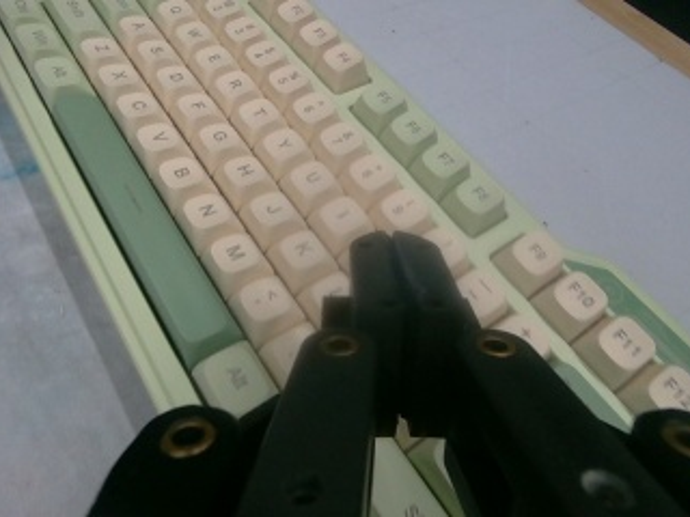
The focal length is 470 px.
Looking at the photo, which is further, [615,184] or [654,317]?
[615,184]

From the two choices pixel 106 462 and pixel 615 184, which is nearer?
pixel 106 462

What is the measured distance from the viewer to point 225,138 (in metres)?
0.171

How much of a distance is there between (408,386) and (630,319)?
0.100 metres

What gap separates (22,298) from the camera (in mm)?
158

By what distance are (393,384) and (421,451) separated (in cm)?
3.6

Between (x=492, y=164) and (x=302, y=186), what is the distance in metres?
0.115

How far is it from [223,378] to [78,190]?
8.7 cm

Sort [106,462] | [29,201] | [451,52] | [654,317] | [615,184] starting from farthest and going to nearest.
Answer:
[451,52]
[615,184]
[29,201]
[654,317]
[106,462]

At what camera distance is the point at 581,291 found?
0.486 feet

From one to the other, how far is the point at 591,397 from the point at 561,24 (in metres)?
0.297

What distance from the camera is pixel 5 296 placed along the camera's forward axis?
0.515ft

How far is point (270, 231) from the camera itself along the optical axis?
0.153m

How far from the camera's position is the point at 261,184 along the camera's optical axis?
0.163 metres

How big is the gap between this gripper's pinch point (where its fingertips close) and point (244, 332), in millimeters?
50

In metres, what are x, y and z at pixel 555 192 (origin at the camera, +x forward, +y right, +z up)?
(0.230, 0.104, 0.033)

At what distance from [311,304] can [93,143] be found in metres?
0.097

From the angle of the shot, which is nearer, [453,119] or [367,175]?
[367,175]

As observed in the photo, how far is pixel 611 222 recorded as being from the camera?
0.738 feet

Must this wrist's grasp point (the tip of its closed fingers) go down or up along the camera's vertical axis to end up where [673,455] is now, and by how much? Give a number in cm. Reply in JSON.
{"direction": "down", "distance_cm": 1.7}

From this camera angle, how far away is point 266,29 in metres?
0.215

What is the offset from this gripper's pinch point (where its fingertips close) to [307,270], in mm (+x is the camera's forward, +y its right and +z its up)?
(34, -22, 3)

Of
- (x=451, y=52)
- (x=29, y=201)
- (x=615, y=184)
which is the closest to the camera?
(x=29, y=201)

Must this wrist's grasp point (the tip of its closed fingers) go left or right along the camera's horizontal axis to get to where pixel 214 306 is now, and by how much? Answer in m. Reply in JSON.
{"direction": "left", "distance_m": 0.048}

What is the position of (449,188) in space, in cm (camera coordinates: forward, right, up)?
(17.0, 3.8, 2.6)

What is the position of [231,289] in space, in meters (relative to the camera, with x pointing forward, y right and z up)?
(0.142, -0.034, -0.009)

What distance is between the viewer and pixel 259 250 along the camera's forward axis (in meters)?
0.151
